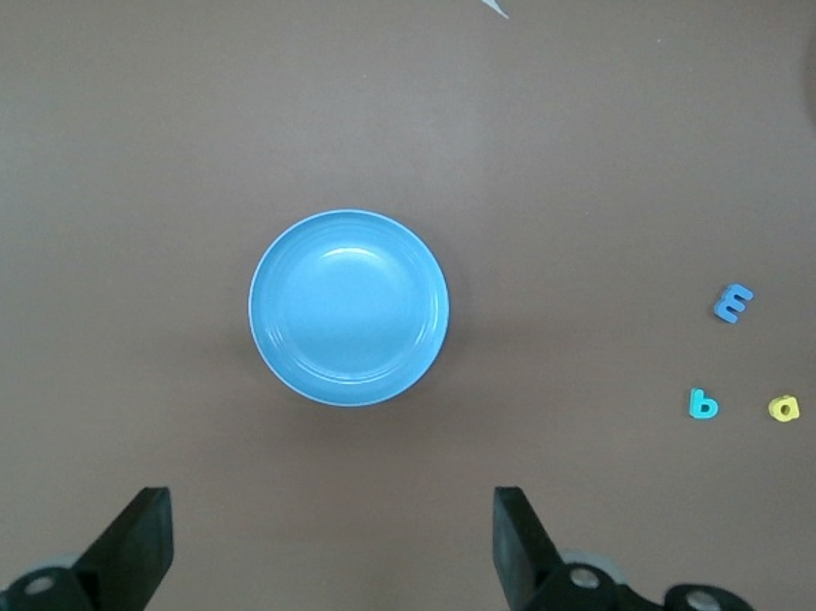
Tell me if the tool tip is pointed at the blue plate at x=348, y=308 with no more than 0.03 metres of miss.
Answer: yes
How far must the jaws travel forward to reach the level of the blue plate? A rough figure will do. Tell me briefly.
Answer: 0.40 metres in the pointing direction.
